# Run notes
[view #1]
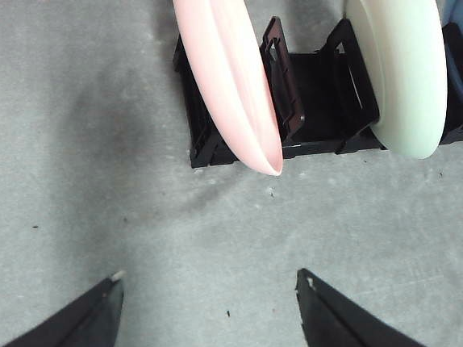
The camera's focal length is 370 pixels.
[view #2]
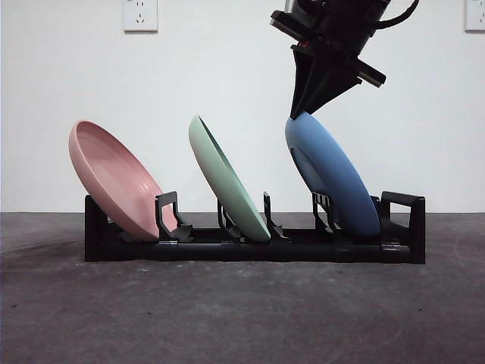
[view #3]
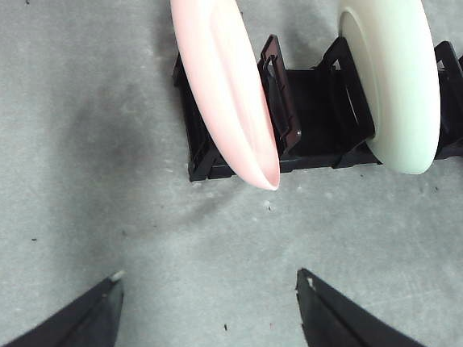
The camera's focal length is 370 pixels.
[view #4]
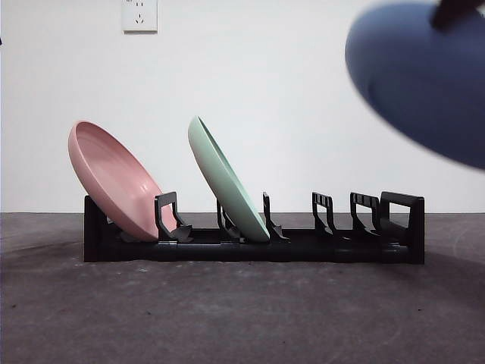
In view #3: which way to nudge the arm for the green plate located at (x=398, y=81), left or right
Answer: right
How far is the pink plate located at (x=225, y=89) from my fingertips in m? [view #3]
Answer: 0.133
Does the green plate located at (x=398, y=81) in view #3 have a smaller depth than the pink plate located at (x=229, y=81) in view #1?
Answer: No
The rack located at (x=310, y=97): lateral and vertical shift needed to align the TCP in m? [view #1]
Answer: 0.107 to the right, 0.030 up
